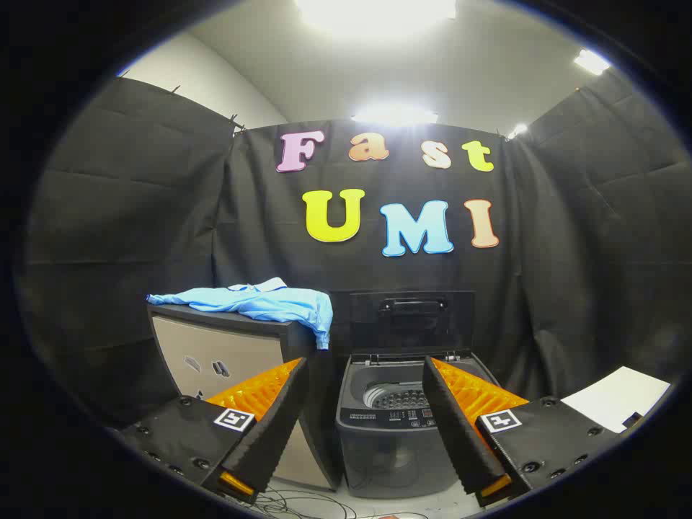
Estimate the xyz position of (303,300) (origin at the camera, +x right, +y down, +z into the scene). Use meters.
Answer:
(-0.086, 0.092, 0.461)

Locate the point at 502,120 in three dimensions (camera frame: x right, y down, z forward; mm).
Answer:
(1866, -2070, 1940)

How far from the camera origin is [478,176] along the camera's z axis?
1088 mm

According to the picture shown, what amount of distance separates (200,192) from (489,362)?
1805 mm

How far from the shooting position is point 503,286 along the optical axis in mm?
1000

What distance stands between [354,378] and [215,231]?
1.002m

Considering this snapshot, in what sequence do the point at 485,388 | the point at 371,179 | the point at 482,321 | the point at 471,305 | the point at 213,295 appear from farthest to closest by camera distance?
the point at 371,179 > the point at 482,321 > the point at 471,305 > the point at 213,295 > the point at 485,388

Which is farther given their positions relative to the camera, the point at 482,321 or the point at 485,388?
the point at 482,321

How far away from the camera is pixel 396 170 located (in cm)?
115.8

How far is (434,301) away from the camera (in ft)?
1.895

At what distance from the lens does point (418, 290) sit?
3.509ft

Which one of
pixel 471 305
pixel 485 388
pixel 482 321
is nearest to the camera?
pixel 485 388

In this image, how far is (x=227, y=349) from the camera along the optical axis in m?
0.360

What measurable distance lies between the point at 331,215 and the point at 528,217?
1042mm

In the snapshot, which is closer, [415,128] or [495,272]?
[495,272]

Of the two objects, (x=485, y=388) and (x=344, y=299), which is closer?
(x=485, y=388)

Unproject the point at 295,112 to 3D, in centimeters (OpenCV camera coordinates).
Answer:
(-75.3, -227.3, 253.2)

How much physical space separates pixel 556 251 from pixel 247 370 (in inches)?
47.86

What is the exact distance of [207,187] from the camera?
100.8 cm

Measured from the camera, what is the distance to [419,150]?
1157 millimetres

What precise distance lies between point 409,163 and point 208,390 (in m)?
1.365

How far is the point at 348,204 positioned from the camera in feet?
3.874

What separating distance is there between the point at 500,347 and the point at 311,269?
3.644 feet
